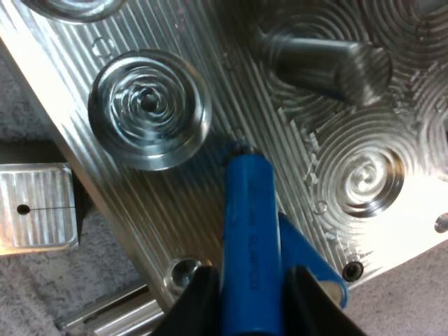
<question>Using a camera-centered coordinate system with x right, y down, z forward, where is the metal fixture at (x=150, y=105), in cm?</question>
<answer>(-2.8, -2.4, 15.0)</answer>
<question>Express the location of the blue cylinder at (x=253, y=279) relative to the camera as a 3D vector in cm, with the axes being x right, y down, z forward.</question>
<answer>(0.6, 2.6, 10.6)</answer>
